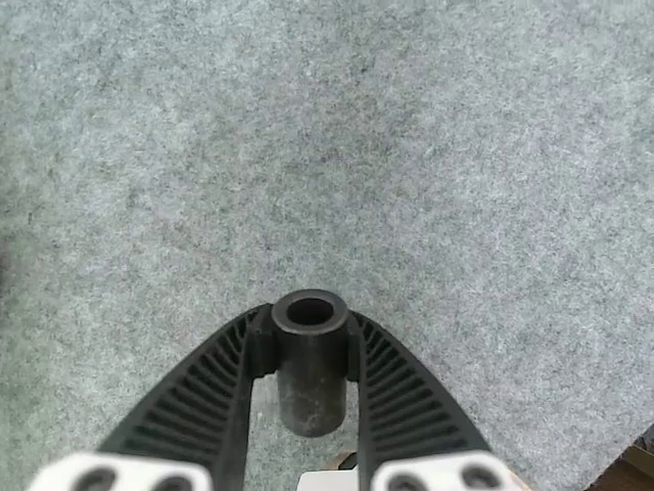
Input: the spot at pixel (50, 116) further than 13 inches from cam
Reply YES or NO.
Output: NO
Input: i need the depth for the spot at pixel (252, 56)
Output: 0.263 metres
